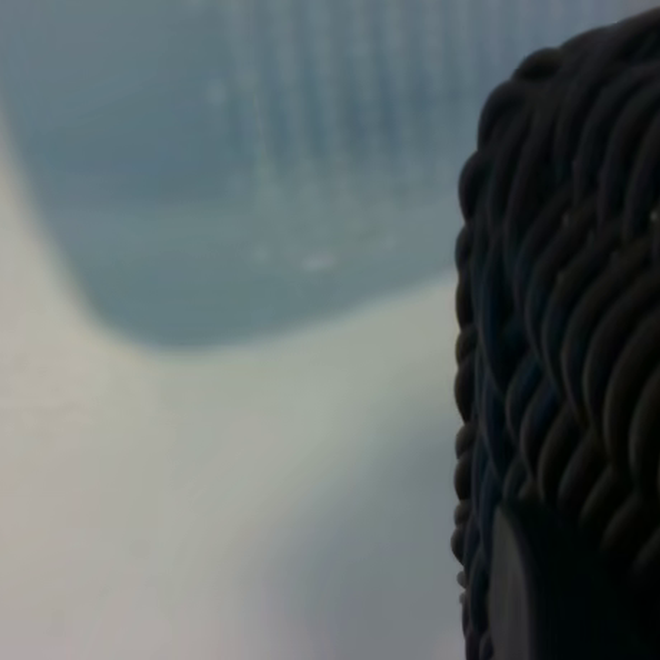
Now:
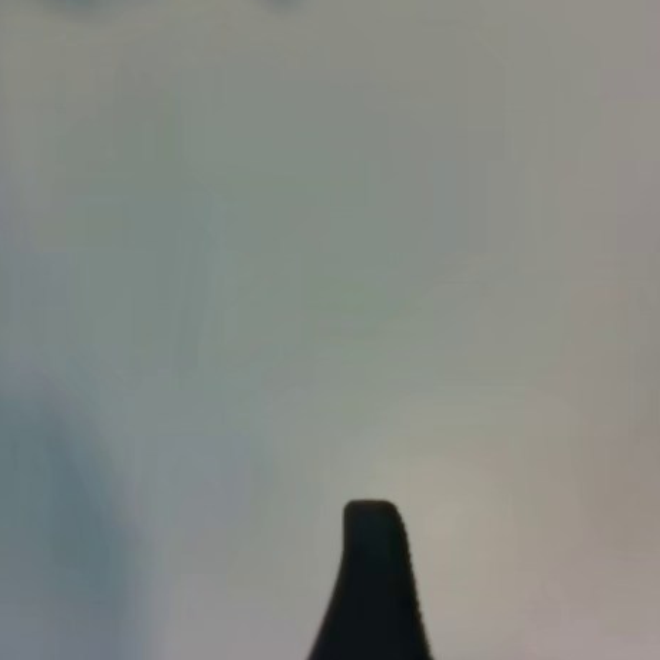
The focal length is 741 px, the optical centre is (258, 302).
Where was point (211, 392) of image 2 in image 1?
out of view
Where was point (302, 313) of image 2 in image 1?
out of view
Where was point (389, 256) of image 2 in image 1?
out of view
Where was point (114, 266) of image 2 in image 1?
out of view
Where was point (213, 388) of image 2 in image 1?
out of view
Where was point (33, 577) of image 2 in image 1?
out of view
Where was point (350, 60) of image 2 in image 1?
out of view
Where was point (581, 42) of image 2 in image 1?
out of view
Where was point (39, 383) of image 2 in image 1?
out of view
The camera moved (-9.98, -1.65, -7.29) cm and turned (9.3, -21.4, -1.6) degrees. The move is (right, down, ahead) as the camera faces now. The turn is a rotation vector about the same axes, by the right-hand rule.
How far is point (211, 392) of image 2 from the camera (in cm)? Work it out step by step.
Match in image 1: out of view, so can't triangulate
Depth by eye ≈ 23.9 cm
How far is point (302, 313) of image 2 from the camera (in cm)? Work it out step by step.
Match in image 1: out of view, so can't triangulate
Depth by eye ≈ 23.3 cm
